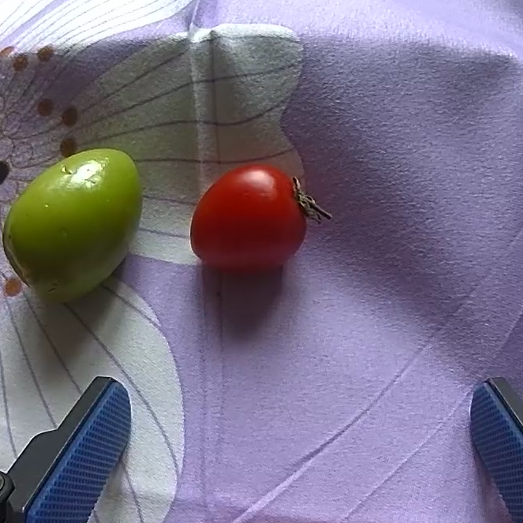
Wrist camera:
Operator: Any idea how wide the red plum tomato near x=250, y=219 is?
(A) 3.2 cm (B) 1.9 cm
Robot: A
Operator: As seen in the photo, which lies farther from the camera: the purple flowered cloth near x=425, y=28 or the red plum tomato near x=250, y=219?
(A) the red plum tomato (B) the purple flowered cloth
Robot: B
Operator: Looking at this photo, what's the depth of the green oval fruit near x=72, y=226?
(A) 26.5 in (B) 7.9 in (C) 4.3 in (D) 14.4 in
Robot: C
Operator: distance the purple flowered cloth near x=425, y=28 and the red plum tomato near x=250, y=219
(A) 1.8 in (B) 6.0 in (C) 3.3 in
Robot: C
